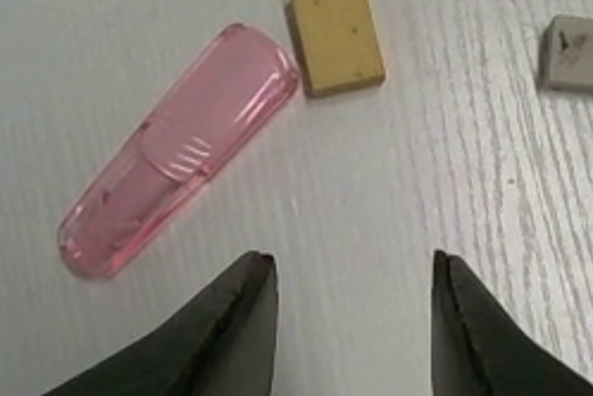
Prompt: If the picture were reflected across its vertical centre line, is the pink tube at (177, 151) then to the left or right of the tan eraser at (339, 32)?
Response: Right.

Prompt: If tape were laid horizontally from the left edge of the picture, which would it reach using less tape, the tan eraser at (339, 32) or the pink tube at (177, 151)?
Response: The pink tube.

Prompt: Trimming the picture strip by strip from its bottom, does the tan eraser at (339, 32) survive longer than the pink tube at (177, 151)?
Response: Yes.

Prompt: If this image loads line by line from the bottom up, which of the pink tube at (177, 151) or the tan eraser at (339, 32) appears on screen first?
Response: The pink tube.

